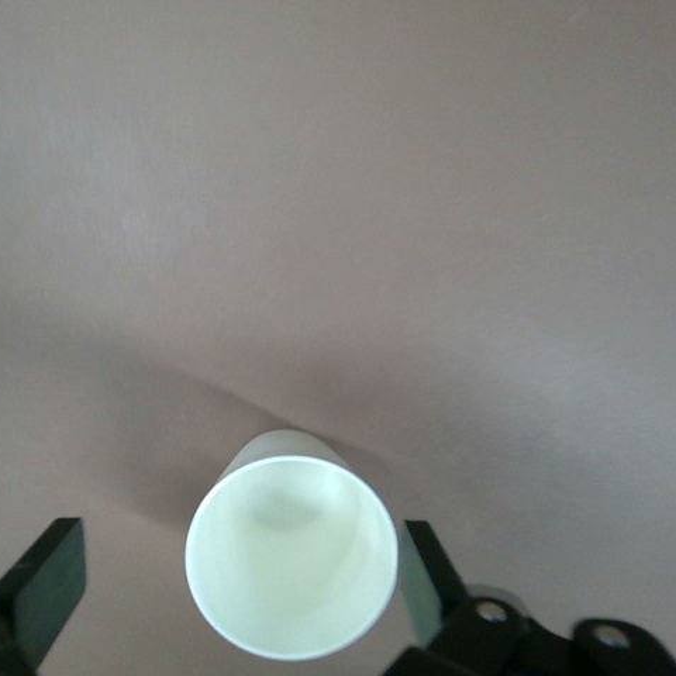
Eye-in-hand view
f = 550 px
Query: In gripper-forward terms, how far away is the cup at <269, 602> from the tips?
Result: 5.4 cm
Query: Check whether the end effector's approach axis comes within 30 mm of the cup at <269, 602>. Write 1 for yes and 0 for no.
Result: 0
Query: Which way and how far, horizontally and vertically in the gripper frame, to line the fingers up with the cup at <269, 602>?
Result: right by 0.8 cm and down by 4.8 cm
